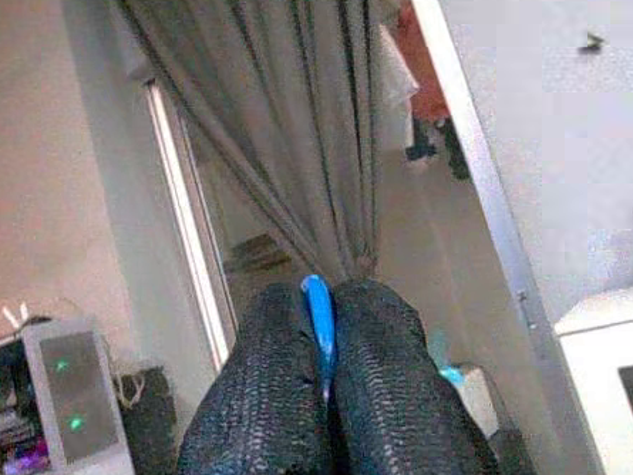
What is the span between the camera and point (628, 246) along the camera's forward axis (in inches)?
47.87

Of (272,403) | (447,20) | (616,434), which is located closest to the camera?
(272,403)

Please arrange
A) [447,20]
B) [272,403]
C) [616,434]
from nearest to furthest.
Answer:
[272,403] < [616,434] < [447,20]

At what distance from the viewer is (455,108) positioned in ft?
4.632

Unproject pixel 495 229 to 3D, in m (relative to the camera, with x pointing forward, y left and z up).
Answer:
(1.368, -0.415, 0.018)

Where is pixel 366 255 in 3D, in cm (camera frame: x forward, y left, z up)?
(138.2, -11.7, -4.3)

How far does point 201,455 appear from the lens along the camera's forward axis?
6.0cm

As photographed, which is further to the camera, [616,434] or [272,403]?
[616,434]

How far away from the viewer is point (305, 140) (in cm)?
142.4

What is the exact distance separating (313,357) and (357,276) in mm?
1336

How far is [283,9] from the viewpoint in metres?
1.428

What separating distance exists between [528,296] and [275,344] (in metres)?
1.358

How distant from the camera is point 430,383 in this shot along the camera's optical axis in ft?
0.216

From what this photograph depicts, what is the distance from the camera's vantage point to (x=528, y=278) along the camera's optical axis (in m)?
1.329

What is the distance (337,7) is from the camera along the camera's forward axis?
1.395m

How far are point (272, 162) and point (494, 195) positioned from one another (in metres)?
0.550

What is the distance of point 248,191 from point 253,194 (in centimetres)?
2.0

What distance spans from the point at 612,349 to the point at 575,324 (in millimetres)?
59

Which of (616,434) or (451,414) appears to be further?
(616,434)

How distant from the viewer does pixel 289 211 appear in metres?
1.471

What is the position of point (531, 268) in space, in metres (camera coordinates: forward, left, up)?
(1.325, -0.481, -0.069)

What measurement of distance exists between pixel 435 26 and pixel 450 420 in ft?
4.920

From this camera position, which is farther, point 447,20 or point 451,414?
point 447,20
